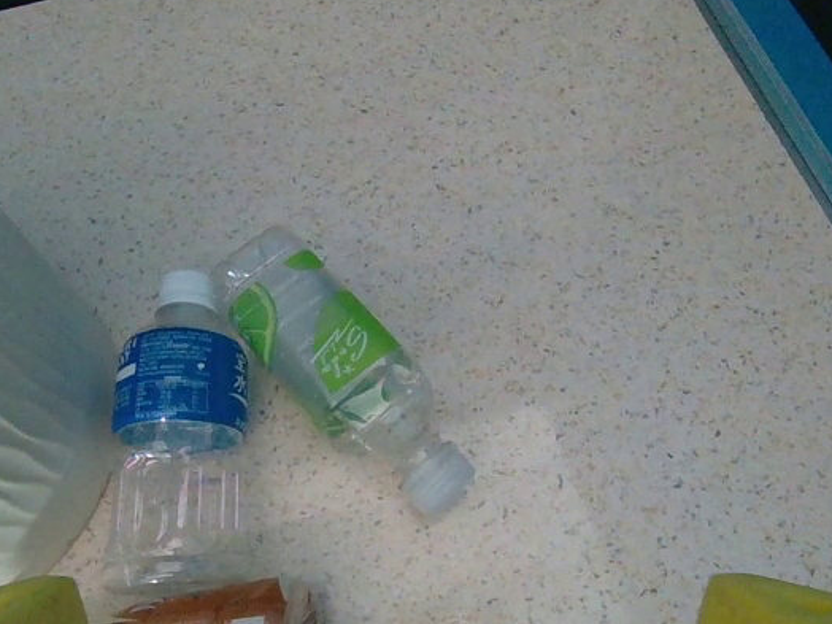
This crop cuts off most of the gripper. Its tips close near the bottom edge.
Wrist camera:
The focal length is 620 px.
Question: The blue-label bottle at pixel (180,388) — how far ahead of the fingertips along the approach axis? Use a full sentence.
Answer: The fingertips would draw even with the blue-label bottle at pixel (180,388) after a forward move of 18 cm.

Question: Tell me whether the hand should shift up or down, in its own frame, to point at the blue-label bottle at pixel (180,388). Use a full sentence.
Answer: For pointing at the blue-label bottle at pixel (180,388), the required vertical shift in the end effector's frame is down.

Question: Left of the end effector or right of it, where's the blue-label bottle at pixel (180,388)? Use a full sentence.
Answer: Compared with the jaws, the blue-label bottle at pixel (180,388) is off to the left.

